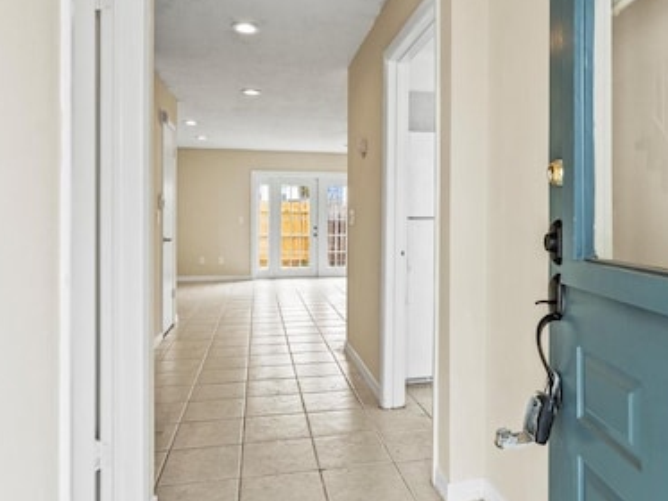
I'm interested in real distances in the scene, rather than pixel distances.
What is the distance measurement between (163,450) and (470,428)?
1436mm

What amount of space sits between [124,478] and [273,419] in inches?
49.5

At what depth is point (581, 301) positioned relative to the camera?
3.37 feet

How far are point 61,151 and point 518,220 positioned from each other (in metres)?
1.32

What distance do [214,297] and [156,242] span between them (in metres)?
2.98

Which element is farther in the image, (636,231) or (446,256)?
(446,256)

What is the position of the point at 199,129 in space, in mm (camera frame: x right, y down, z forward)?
(-1777, -1640, 7338)

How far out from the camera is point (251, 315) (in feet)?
20.2

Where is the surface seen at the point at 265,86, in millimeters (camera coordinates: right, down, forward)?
(-605, -1502, 4904)

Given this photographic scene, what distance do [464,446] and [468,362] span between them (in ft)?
1.05

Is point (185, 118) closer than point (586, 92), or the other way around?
point (586, 92)

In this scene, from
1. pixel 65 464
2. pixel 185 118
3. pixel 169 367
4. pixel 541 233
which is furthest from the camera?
pixel 185 118

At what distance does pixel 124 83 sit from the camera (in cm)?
171

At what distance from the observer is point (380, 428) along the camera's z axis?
286 cm

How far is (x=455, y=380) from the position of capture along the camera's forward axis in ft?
6.72

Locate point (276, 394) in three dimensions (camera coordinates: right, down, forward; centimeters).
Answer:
(-34, 87, 342)

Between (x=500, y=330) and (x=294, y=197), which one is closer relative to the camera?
(x=500, y=330)

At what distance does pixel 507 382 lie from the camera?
1.84 m

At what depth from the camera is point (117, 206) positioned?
5.70 feet

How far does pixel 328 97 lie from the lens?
5.23 m

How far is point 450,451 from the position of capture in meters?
2.07

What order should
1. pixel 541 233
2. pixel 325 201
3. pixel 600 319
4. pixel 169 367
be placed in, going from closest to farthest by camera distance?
pixel 600 319 < pixel 541 233 < pixel 169 367 < pixel 325 201

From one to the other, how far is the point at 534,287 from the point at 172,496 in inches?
62.5
